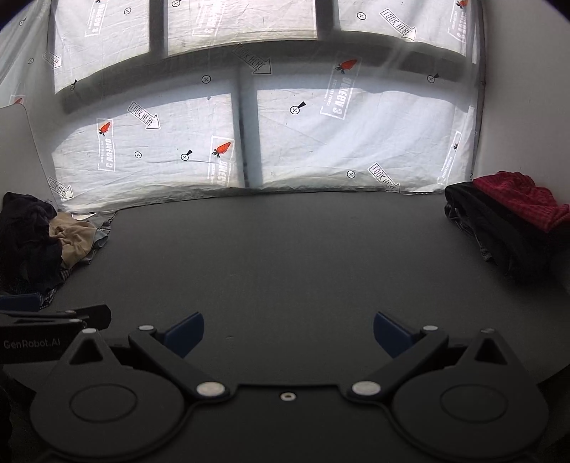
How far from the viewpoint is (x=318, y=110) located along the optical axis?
75.3cm

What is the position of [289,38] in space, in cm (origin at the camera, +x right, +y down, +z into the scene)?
(-0.6, -62.7, 61.8)

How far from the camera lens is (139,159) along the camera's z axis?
0.827 meters

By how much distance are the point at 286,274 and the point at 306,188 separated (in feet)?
1.457

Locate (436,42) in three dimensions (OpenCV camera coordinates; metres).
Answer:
(0.482, -0.678, 0.583)

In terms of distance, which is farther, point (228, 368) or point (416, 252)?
point (416, 252)

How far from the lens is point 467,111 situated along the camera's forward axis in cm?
70.7

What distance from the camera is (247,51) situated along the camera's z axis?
63.6 cm

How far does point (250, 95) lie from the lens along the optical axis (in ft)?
2.358

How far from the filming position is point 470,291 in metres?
0.476

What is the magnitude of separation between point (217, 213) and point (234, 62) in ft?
1.584

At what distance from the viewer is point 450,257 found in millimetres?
578

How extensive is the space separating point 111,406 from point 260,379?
351 mm

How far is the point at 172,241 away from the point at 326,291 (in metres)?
0.436

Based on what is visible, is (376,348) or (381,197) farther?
(381,197)

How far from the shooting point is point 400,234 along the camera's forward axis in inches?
26.52

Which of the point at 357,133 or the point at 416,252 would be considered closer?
the point at 416,252
